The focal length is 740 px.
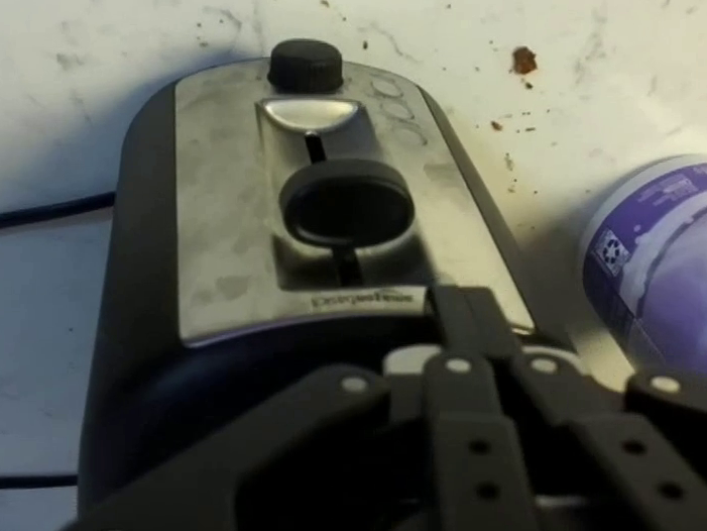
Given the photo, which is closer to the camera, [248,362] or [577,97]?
[248,362]

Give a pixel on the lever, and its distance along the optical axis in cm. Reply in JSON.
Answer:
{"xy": [347, 206], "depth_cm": 20.6}

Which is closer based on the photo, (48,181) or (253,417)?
(253,417)

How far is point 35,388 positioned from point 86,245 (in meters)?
0.100

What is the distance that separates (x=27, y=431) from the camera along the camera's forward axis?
0.420m

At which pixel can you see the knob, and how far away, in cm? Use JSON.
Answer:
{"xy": [306, 67], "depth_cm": 27.6}

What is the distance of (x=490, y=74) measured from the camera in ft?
1.122

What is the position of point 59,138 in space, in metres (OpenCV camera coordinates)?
(-0.130, -0.056, 0.324)

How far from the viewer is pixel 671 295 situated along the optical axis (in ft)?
1.106

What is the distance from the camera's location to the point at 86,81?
31.2 centimetres

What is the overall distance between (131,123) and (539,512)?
265 millimetres

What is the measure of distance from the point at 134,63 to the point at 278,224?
0.450 ft

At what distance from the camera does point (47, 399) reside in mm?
409

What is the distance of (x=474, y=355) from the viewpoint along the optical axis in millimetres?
136

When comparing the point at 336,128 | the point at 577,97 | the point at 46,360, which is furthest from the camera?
the point at 46,360

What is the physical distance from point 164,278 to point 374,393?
0.105 metres

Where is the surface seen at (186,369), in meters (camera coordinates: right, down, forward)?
(-0.041, 0.026, 0.181)

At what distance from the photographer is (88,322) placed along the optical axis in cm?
38.4

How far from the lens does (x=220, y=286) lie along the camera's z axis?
19.8cm

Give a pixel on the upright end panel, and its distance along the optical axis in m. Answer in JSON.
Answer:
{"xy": [225, 210], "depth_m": 0.225}
